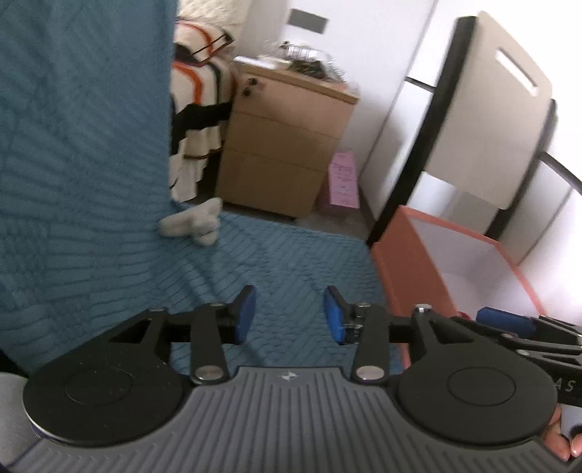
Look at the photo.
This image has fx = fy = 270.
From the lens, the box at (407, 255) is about 0.380 meters away.
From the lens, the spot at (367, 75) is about 1.155 meters away.
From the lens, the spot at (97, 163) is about 0.199 meters away.
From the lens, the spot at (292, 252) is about 0.433 meters away.
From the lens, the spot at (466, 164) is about 0.417 meters away.
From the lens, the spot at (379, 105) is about 1.258 meters away.
